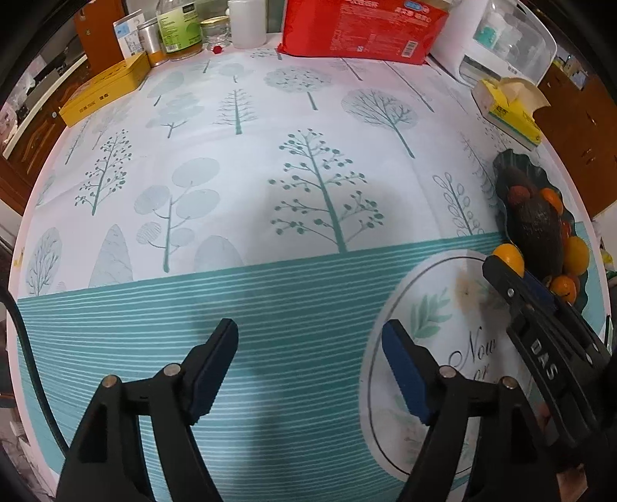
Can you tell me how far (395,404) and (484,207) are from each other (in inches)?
8.12

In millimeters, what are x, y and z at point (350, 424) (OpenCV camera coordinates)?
(28, 105, 125)

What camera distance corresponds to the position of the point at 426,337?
147 millimetres

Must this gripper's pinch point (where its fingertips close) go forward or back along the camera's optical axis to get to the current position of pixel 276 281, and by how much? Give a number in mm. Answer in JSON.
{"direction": "forward", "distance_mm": 22}

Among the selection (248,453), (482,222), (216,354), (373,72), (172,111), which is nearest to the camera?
(216,354)

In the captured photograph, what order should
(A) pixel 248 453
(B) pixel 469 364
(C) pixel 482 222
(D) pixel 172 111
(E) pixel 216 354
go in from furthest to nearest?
(D) pixel 172 111, (C) pixel 482 222, (B) pixel 469 364, (A) pixel 248 453, (E) pixel 216 354

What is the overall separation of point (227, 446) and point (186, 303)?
0.101m

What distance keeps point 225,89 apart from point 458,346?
360 millimetres

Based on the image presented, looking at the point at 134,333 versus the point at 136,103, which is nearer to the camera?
the point at 134,333

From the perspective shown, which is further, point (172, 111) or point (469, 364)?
point (172, 111)

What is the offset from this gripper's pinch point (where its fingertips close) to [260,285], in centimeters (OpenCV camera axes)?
(-3.0, -1.9, 2.1)

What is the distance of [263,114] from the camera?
20.6 centimetres

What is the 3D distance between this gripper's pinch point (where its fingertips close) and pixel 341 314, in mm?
29

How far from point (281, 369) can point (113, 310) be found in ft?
0.447

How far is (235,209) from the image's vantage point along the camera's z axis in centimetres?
16.8

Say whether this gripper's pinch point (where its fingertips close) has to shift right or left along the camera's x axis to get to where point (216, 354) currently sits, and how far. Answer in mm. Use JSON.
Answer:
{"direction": "left", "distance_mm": 35}

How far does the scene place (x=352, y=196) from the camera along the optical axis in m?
0.178

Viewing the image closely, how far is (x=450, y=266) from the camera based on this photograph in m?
0.166

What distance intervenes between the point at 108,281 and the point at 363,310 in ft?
0.648

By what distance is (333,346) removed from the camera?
142 millimetres

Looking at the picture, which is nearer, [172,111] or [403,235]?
[403,235]

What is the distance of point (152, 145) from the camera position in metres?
0.187

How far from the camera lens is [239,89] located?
0.223 m

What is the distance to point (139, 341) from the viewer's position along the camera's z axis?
0.131 metres

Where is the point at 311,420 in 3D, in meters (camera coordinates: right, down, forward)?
(0.003, 0.100, 0.125)

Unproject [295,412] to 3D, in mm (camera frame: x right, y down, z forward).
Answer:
(-7, 94, 126)

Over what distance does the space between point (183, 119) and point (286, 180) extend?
0.504 ft
